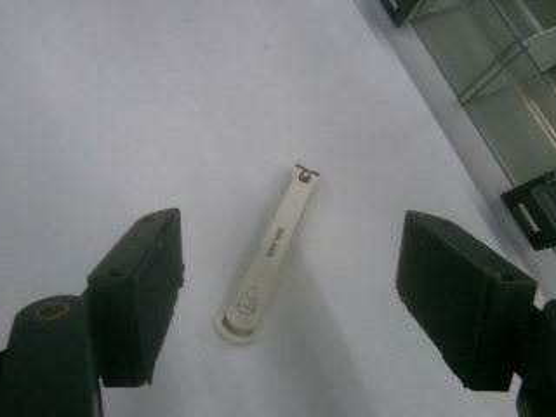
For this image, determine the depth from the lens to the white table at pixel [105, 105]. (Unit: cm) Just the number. 15.8
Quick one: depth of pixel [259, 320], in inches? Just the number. 5.2
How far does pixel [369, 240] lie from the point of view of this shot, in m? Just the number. 0.158
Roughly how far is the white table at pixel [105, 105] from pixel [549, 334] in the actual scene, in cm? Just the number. 16.5
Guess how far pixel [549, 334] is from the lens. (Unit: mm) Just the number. 64
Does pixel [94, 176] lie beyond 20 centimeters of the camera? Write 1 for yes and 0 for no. 0
